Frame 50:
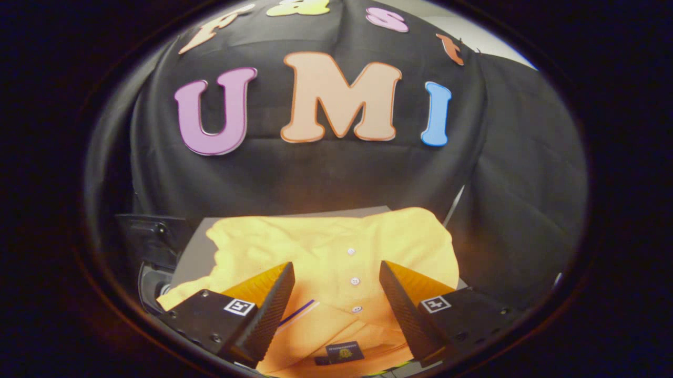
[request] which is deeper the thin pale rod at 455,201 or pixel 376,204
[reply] thin pale rod at 455,201
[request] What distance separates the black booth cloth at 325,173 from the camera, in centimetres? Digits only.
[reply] 55.8
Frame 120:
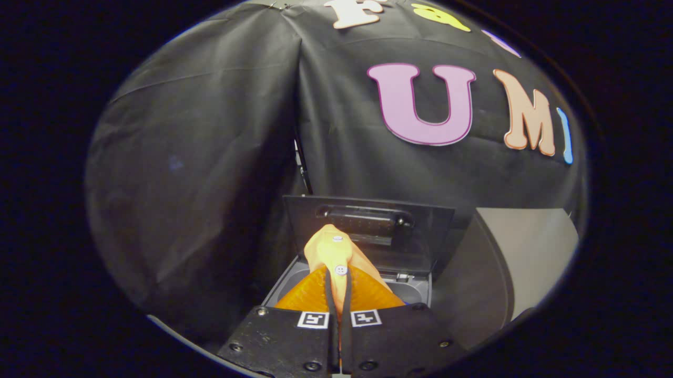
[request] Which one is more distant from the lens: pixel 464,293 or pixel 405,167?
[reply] pixel 405,167
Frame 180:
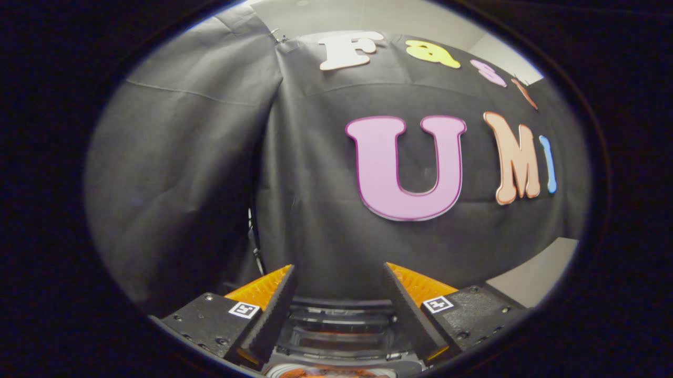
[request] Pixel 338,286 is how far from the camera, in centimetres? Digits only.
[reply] 40.3
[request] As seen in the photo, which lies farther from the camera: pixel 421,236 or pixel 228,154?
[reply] pixel 421,236
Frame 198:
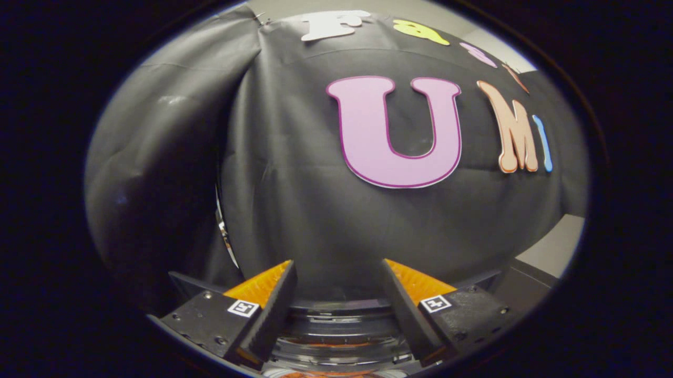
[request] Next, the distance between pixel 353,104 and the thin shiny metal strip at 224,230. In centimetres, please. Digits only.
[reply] 42.6
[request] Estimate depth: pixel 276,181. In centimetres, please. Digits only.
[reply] 34.5
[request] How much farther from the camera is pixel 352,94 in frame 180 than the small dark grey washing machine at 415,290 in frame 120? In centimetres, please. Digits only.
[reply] 12.3
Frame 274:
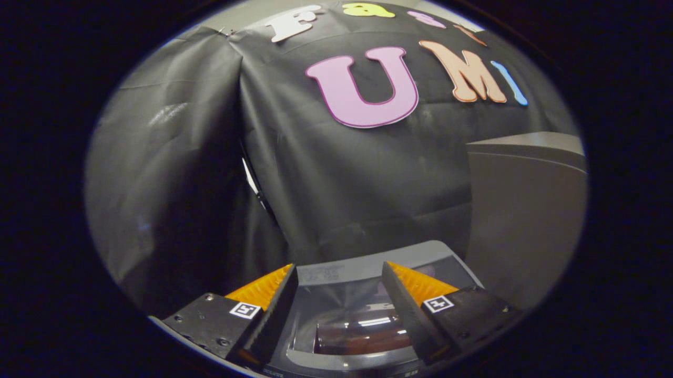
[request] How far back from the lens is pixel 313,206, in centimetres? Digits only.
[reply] 35.7
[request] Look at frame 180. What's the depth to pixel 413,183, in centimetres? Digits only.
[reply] 38.5
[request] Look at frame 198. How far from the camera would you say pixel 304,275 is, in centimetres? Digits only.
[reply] 35.3
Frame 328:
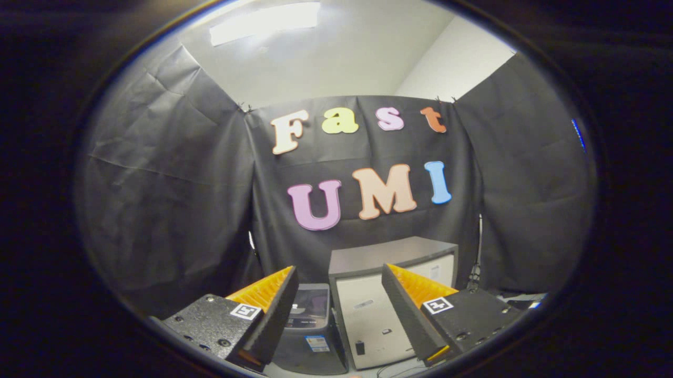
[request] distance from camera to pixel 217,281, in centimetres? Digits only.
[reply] 48.7
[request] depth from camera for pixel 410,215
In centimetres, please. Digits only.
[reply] 76.8
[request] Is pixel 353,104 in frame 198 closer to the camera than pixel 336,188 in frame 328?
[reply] yes
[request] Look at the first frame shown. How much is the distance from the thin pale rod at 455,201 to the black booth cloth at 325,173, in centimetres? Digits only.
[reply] 84.7
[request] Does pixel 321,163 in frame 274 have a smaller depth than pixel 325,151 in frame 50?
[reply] yes
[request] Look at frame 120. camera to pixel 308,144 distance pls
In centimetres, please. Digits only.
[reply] 52.2
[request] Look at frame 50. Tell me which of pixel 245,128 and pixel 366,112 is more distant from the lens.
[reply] pixel 366,112
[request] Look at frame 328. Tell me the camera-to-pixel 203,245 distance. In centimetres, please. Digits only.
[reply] 47.4
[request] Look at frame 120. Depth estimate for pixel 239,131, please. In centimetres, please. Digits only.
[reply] 30.6
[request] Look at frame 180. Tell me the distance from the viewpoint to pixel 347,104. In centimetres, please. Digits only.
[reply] 41.4
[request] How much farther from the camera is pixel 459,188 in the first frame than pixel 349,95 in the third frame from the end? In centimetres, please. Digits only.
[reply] 51.3
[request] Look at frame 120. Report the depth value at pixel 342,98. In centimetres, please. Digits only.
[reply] 45.0
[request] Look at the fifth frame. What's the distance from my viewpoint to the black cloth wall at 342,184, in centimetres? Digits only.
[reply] 34.0
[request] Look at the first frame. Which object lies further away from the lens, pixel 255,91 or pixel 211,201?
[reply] pixel 211,201
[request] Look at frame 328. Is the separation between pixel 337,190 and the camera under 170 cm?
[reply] yes
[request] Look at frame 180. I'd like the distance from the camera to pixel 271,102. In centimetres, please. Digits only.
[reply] 39.8
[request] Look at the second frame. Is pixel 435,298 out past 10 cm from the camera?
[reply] yes
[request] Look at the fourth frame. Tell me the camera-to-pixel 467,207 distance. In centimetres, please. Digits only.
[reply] 31.9
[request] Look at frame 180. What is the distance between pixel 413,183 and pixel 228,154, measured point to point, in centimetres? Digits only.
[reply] 41.9
